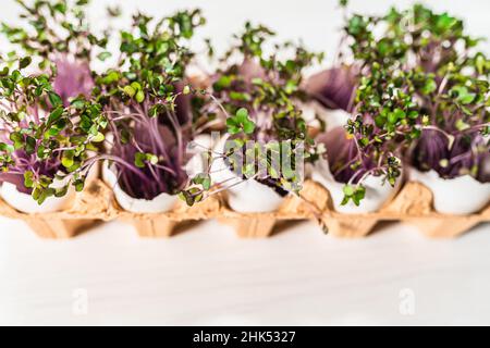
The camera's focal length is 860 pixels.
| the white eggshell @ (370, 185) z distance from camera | 43.0 cm. |
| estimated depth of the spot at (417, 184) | 43.9 cm. |
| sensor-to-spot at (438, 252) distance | 47.7 cm. |
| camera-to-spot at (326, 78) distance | 48.5 cm. |
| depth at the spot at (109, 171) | 42.6 cm. |
